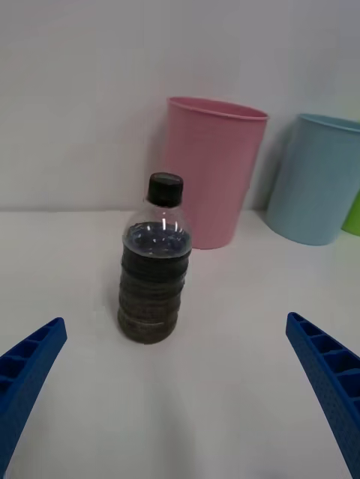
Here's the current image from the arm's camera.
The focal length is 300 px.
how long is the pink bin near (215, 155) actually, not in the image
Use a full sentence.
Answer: The estimate for the length of the pink bin near (215, 155) is 26.4 centimeters.
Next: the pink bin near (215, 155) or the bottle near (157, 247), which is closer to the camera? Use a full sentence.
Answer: Of the pink bin near (215, 155) and the bottle near (157, 247), the shallower in depth is the bottle.
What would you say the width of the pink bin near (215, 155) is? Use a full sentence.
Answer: From the image, the width of the pink bin near (215, 155) is estimated at 13.9 centimeters.
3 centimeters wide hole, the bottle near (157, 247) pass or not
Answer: No
